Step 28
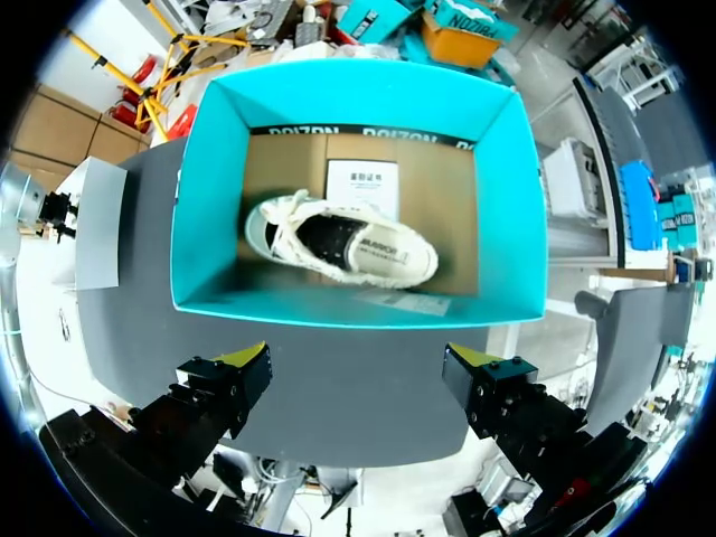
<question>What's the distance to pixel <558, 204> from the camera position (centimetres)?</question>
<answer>Roughly 46 centimeters</answer>
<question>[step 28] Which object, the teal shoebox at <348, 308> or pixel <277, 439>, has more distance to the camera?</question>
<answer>Pixel <277, 439></answer>
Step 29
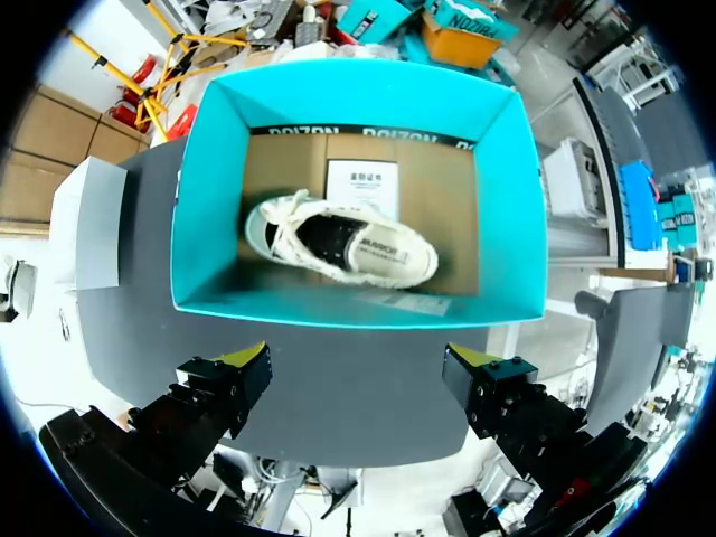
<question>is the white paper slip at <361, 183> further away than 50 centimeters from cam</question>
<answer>No</answer>
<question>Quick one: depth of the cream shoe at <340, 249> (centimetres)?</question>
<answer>Roughly 26 centimeters</answer>
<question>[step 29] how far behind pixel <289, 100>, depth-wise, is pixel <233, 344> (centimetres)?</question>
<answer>Roughly 9 centimeters</answer>
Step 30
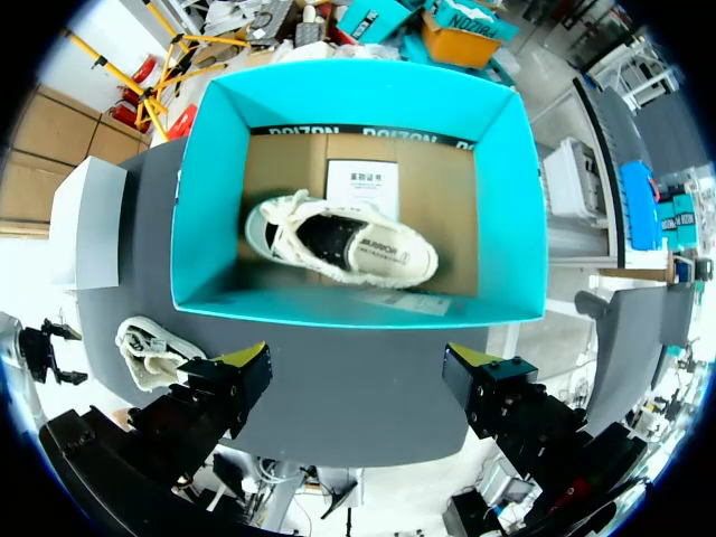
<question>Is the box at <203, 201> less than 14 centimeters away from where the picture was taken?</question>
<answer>No</answer>
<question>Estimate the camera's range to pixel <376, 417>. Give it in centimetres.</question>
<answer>Roughly 35 centimeters</answer>
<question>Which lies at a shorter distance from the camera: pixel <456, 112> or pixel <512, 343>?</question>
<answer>Pixel <456, 112></answer>
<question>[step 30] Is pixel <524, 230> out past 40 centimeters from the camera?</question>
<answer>No</answer>
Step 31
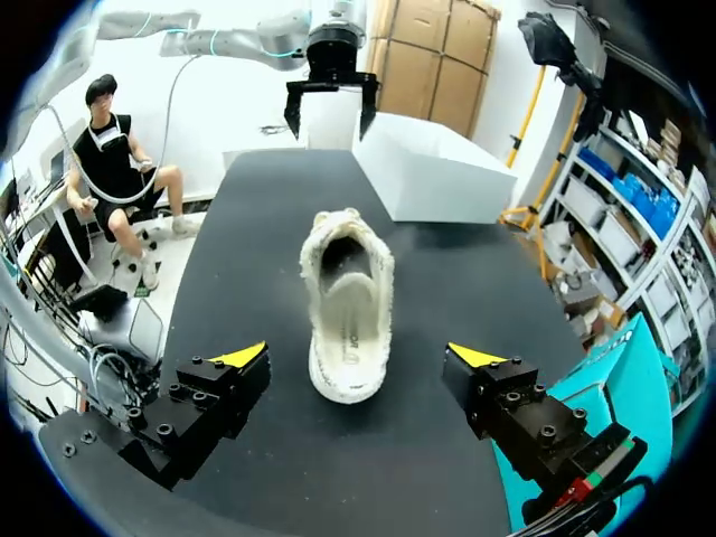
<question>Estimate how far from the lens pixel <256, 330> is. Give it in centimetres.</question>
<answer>Roughly 25 centimeters</answer>
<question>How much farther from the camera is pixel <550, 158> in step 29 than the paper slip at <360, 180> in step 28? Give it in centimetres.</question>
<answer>11 centimeters</answer>
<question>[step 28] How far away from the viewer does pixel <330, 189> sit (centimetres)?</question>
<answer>Roughly 34 centimeters</answer>
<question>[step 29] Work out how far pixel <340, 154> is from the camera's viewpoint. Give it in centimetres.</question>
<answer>Roughly 34 centimeters</answer>
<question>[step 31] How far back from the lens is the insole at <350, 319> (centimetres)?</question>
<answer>Roughly 24 centimeters</answer>
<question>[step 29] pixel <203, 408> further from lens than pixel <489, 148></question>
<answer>No</answer>
